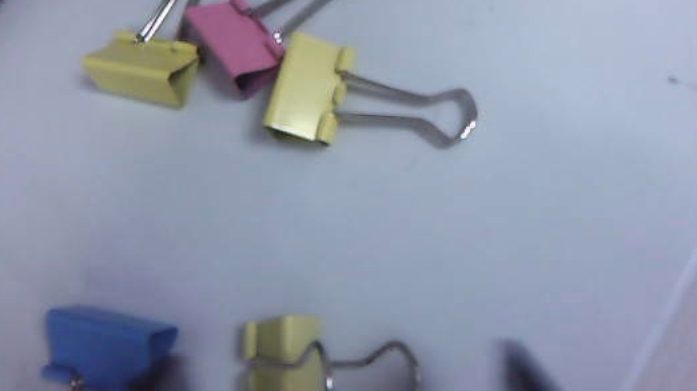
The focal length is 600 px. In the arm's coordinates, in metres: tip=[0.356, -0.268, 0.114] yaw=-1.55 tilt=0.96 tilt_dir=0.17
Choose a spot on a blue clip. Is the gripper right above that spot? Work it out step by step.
Blue clip: at (107, 342)
Spot straight below the gripper: (388, 376)
Gap right in the image: about -0.060 m
Gap up in the image: about 0.005 m
Image right, in the arm's axes = (cos(yaw), sin(yaw)) = (cos(-1.55), sin(-1.55)) = (0.021, -1.000)
Image up, in the arm's axes = (-sin(yaw), cos(yaw)) = (1.000, 0.021)
Move = gap right * image right + gap up * image up = -0.060 * (0.021, -1.000) + 0.005 * (1.000, 0.021) = (0.004, 0.060) m
Target = tip + move = (0.356, -0.268) + (0.004, 0.060) = (0.360, -0.208) m
Distance to move = sqrt(0.004^2 + 0.060^2) = 0.060 m
Lined up (within 0.02 m)? 0.060 >= 0.02, so no
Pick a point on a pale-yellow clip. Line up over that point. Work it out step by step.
Pale-yellow clip: at (285, 388)
Spot straight below the gripper: (388, 376)
Gap right in the image: about -0.021 m
Gap up in the image: about -0.003 m
Image right, in the arm's axes = (cos(yaw), sin(yaw)) = (cos(-1.55), sin(-1.55)) = (0.021, -1.000)
Image up, in the arm's axes = (-sin(yaw), cos(yaw)) = (1.000, 0.021)
Move = gap right * image right + gap up * image up = -0.021 * (0.021, -1.000) + (-0.003) * (1.000, 0.021) = (-0.003, 0.021) m
Target = tip + move = (0.356, -0.268) + (-0.003, 0.021) = (0.353, -0.247) m
Distance to move = sqrt((-0.003)^2 + 0.021^2) = 0.021 m
Lined up to begin with (within 0.02 m)? 0.021 >= 0.02, so no
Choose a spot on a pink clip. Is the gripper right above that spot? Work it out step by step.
Pink clip: at (233, 42)
Spot straight below the gripper: (388, 376)
Gap right in the image: about -0.038 m
Gap up in the image: about 0.075 m
Image right, in the arm's axes = (cos(yaw), sin(yaw)) = (cos(-1.55), sin(-1.55)) = (0.021, -1.000)
Image up, in the arm's axes = (-sin(yaw), cos(yaw)) = (1.000, 0.021)
Move = gap right * image right + gap up * image up = -0.038 * (0.021, -1.000) + 0.075 * (1.000, 0.021) = (0.074, 0.040) m
Target = tip + move = (0.356, -0.268) + (0.074, 0.040) = (0.430, -0.228) m
Distance to move = sqrt(0.074^2 + 0.040^2) = 0.084 m
Lined up (within 0.02 m)? 0.084 >= 0.02, so no
